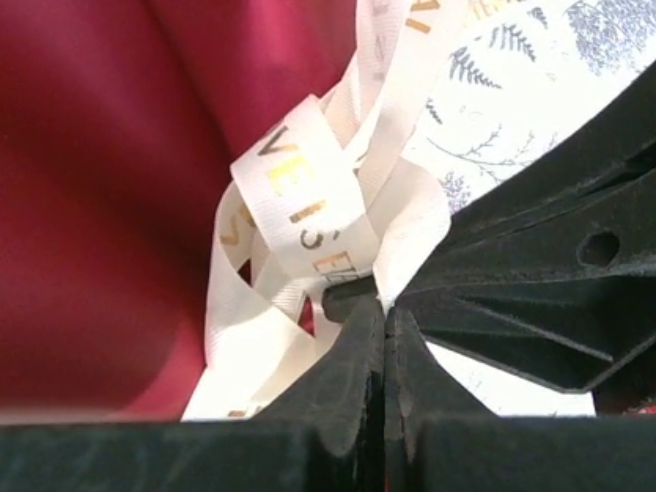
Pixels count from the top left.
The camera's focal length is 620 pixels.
Which way along the image's horizontal axis does the paper at (87, 175) need to go to meet the ribbon at (299, 200)? Reply with left or right.
Answer: right
If the gripper moves 30 millimeters forward, will its fingertips overshoot the paper at (87, 175)? True or false?
Answer: false
